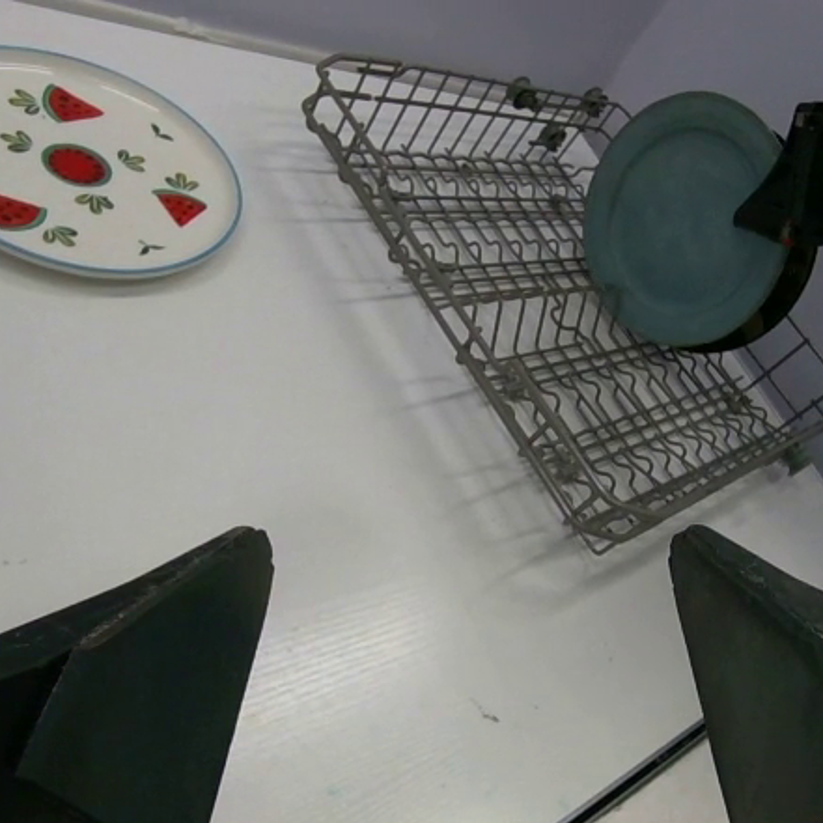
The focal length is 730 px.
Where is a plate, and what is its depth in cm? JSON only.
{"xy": [683, 278], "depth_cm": 68.1}
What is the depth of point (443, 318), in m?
0.574
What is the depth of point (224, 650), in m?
0.127
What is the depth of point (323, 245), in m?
0.585
